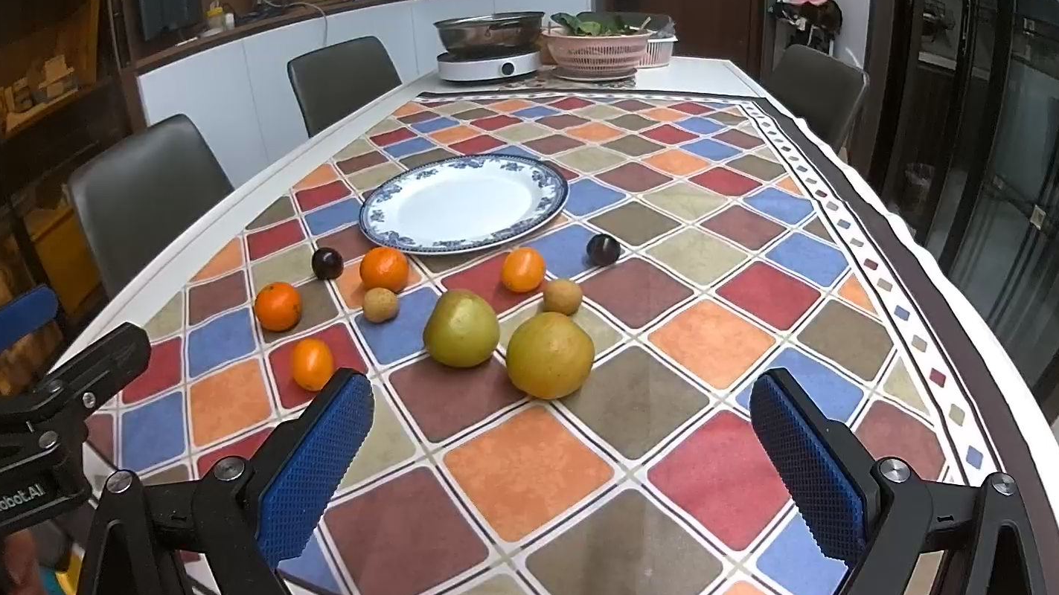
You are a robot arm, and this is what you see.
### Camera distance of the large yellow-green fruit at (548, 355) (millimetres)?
240 mm

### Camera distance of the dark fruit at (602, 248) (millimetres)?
360 mm

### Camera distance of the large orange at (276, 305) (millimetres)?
296 mm

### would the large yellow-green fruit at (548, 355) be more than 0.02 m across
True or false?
true

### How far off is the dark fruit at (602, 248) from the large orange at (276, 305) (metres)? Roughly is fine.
0.26 m

